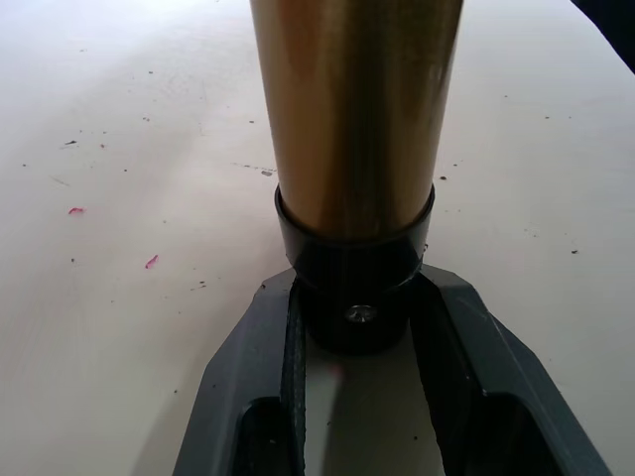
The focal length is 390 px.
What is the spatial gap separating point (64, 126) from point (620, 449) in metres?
0.214

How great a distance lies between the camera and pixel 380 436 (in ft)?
0.264

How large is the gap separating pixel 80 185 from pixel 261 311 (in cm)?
10.6

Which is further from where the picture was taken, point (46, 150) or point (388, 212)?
point (46, 150)

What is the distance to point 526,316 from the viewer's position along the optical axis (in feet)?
0.311

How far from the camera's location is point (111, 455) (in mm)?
79

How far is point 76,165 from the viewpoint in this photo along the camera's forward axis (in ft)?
0.492

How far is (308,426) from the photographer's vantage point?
0.083m

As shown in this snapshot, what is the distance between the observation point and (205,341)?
94 mm

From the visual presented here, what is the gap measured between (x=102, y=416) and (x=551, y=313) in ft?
0.352

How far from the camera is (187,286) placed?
0.107 m

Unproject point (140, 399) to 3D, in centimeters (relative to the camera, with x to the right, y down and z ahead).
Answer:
(-4.0, 3.6, 8.6)

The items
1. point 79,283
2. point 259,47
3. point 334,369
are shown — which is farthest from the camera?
point 79,283

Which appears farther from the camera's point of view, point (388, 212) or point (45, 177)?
point (45, 177)

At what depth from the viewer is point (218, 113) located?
17.1cm

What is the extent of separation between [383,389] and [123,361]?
6.2 cm

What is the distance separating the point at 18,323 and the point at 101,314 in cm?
2.2

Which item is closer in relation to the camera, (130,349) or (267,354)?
(267,354)

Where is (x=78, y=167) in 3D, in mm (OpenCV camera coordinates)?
(-92, -27, 149)

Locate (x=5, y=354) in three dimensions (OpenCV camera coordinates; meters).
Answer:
(-0.078, 0.029, 0.097)

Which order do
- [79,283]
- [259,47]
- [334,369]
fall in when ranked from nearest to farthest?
[259,47] → [334,369] → [79,283]

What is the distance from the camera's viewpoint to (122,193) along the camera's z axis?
13.6cm

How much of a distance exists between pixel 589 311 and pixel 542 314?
1.3cm
